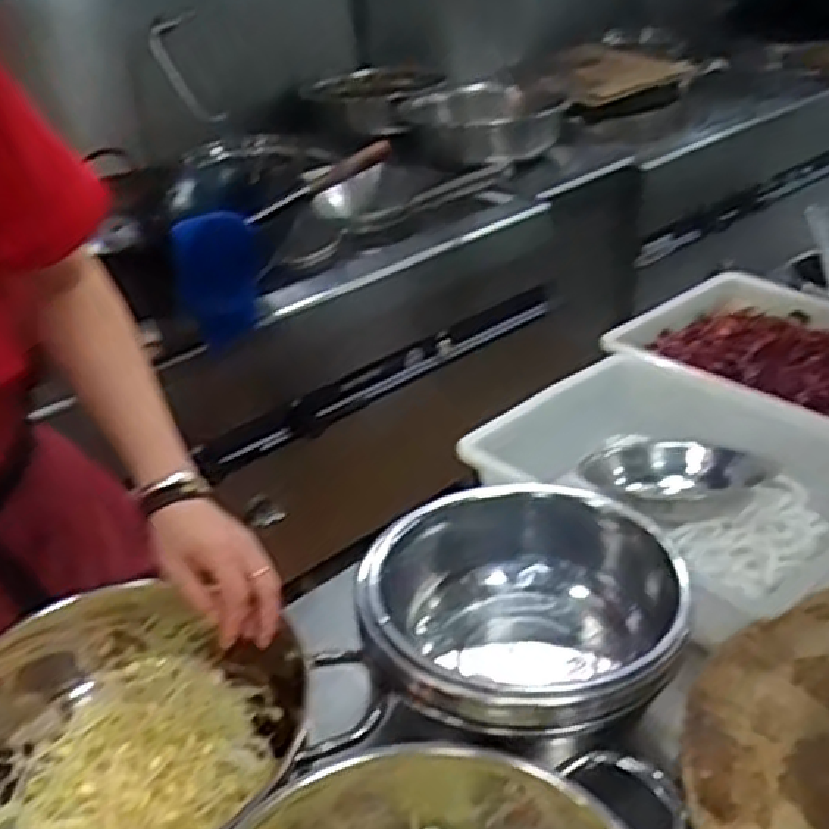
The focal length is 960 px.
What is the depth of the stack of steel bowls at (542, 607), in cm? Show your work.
Opposite edges: (355, 607), (691, 609)
Real size ≈ 27.2 cm
Size in pixels = √((691 - 355)² + (609 - 607)²) = 336 px
Depth = focal length × real size / size in pixels = 960 × 27.2 / 336 = 77.7 cm
